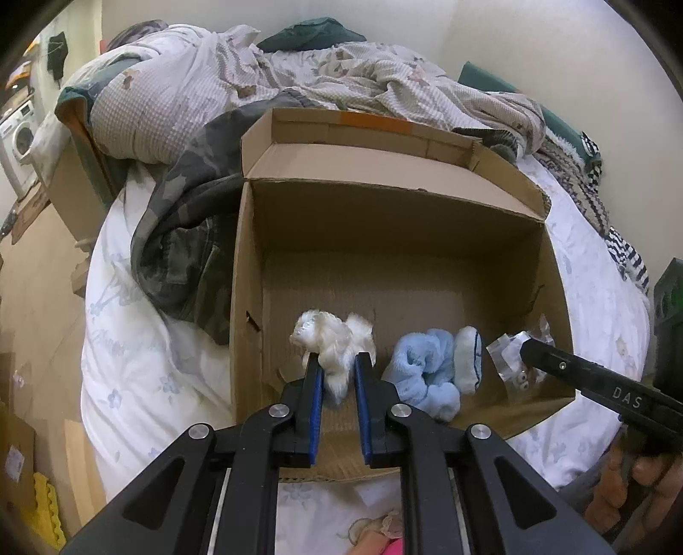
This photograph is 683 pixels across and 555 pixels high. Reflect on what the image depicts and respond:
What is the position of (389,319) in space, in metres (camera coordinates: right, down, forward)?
(0.050, 0.028, 0.254)

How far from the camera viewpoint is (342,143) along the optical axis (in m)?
0.303

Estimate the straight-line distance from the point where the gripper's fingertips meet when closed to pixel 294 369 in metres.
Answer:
0.102

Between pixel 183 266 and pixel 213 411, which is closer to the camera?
pixel 213 411

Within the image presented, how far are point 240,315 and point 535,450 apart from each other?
345mm

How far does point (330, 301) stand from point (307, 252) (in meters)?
0.055

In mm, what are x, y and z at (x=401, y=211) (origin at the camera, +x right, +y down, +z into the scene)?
(50, -63, 200)

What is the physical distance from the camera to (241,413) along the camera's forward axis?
0.124 metres

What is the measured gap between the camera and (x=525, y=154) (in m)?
0.657

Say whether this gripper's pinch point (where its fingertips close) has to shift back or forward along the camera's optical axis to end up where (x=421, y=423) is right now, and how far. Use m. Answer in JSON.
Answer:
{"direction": "back", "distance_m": 0.058}

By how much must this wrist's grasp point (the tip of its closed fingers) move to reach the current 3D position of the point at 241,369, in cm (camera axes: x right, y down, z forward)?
(-5.5, 1.0, 0.8)

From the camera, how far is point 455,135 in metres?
0.305

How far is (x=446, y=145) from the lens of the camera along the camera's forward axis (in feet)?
1.032

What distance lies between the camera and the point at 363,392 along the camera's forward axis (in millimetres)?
92

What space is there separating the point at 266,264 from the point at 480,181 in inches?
10.39

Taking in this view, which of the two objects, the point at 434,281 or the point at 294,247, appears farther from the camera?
the point at 434,281

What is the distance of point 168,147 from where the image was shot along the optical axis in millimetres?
281

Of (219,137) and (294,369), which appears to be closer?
(294,369)

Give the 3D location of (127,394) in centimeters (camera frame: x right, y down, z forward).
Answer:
(-20.5, 10.0, 17.9)

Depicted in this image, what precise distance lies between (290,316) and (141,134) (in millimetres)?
349

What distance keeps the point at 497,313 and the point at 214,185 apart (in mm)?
358

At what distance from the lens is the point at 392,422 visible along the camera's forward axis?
0.247ft

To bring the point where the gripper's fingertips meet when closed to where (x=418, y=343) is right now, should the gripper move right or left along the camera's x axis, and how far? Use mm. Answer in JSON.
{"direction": "right", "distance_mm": 65}

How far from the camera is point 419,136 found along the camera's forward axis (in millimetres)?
307

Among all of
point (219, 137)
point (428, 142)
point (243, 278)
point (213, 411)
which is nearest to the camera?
point (243, 278)

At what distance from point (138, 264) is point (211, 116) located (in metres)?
0.267

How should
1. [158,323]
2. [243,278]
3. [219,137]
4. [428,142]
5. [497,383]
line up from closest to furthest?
[243,278] < [158,323] < [497,383] < [219,137] < [428,142]
